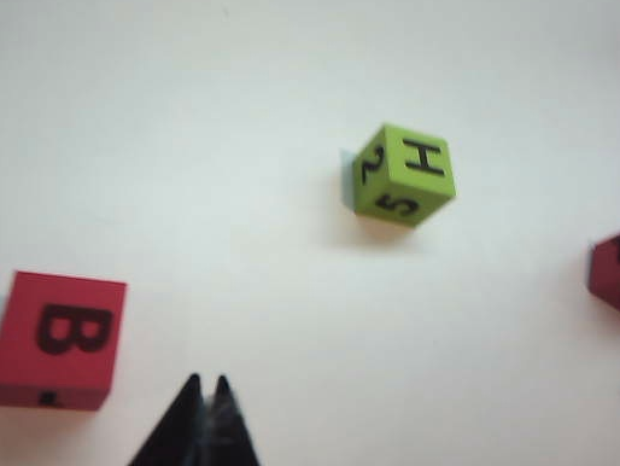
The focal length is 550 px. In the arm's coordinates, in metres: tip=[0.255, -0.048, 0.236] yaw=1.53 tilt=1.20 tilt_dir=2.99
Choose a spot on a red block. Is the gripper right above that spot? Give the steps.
Red block: at (60, 327)
Where the gripper would land: below the picture
Error right in the picture ≈ -0.038 m
Error up in the picture ≈ 0.070 m
Picture right, in the arm's axes = (cos(yaw), sin(yaw)) = (cos(1.53), sin(1.53)) = (0.041, 0.999)
Picture up, in the arm's axes = (-sin(yaw), cos(yaw)) = (-0.999, 0.041)
Move = error right × picture right + error up × picture up = -0.038 × (0.041, 0.999) + 0.070 × (-0.999, 0.041) = (-0.071, -0.035) m
Goal = tip + move = (0.255, -0.048) + (-0.071, -0.035) = (0.184, -0.083) m
Distance to move = √((-0.071)² + (-0.035)²) = 0.079 m
Lined up (within 0.02 m)? 0.079 ≥ 0.02, so no
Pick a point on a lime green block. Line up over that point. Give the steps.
Lime green block: at (403, 175)
Where the gripper would land: below the picture
Error right in the picture ≈ 0.152 m
Error up in the picture ≈ 0.201 m
Picture right, in the arm's axes = (cos(yaw), sin(yaw)) = (cos(1.53), sin(1.53)) = (0.041, 0.999)
Picture up, in the arm's axes = (-sin(yaw), cos(yaw)) = (-0.999, 0.041)
Move = error right × picture right + error up × picture up = 0.152 × (0.041, 0.999) + 0.201 × (-0.999, 0.041) = (-0.195, 0.160) m
Goal = tip + move = (0.255, -0.048) + (-0.195, 0.160) = (0.060, 0.112) m
Distance to move = √((-0.195)² + 0.160²) = 0.252 m
Already lined up (within 0.02 m)? 0.252 ≥ 0.02, so no
